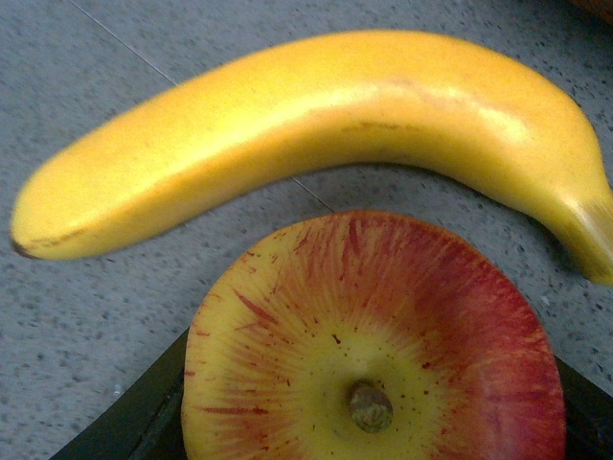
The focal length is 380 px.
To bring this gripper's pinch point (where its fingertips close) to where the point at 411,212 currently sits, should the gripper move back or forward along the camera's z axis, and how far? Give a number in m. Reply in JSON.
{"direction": "forward", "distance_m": 0.033}

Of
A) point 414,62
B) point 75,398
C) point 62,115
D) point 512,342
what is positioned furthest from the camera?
point 62,115

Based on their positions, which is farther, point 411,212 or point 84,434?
point 411,212

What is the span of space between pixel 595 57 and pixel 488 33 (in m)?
0.041

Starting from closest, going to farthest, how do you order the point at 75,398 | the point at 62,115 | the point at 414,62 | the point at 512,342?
1. the point at 512,342
2. the point at 414,62
3. the point at 75,398
4. the point at 62,115

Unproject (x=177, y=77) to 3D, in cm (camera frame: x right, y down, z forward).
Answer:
(-5.8, -7.2, 17.2)

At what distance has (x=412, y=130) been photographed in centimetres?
11.2

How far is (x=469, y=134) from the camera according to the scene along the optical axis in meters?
0.108

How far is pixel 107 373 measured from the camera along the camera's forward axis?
13.0cm

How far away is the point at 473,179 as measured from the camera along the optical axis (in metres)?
0.119

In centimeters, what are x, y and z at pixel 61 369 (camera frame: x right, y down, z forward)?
(-8.5, 4.7, 13.2)

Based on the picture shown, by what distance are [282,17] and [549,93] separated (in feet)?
0.399

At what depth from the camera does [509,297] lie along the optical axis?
0.200 ft

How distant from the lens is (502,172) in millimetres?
111

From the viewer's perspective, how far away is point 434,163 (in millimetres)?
122

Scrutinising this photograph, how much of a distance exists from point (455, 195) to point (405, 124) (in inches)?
1.52

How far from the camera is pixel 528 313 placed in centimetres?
6.1

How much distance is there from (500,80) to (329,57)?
49 millimetres

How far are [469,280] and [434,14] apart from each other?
0.149 metres

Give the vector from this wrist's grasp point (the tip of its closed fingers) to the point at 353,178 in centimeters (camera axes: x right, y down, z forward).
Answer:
(0.9, -4.3, 4.0)

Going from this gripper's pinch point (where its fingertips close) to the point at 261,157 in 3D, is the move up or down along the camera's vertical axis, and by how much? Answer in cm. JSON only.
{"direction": "up", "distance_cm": 4.5}

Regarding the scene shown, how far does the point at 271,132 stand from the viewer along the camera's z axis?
0.112m

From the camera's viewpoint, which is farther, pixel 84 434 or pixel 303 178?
pixel 303 178

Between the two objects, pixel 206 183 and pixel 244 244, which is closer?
pixel 206 183

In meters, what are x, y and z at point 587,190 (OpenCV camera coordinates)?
(0.078, -0.013, 0.104)

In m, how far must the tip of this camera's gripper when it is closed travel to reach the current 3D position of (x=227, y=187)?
0.056
